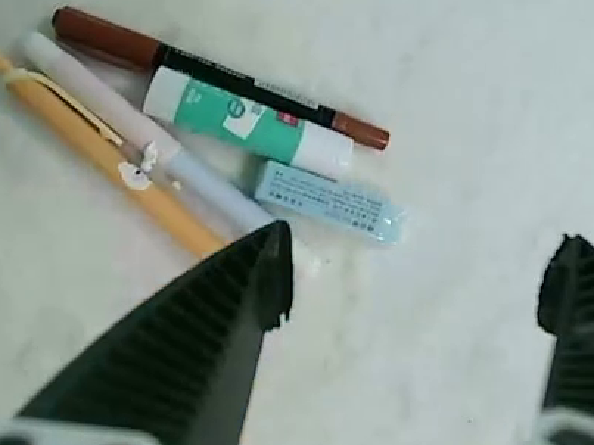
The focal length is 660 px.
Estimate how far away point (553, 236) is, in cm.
29.0
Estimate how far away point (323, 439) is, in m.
0.252
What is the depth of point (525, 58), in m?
0.305
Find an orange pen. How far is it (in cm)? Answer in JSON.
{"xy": [92, 142], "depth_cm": 24.5}
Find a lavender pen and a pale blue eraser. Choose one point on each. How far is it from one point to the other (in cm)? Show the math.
Lavender pen: pixel (165, 164), depth: about 25.0 cm
Pale blue eraser: pixel (327, 201), depth: about 26.4 cm
Gap across the image: about 6.3 cm
Depth gap = 26.4 - 25.0 = 1.4 cm
Total distance = sqrt(gap across the image^2 + depth gap^2) = sqrt(6.3^2 + 1.4^2) = 6.5 cm
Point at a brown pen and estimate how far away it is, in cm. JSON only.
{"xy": [204, 68], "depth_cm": 25.7}
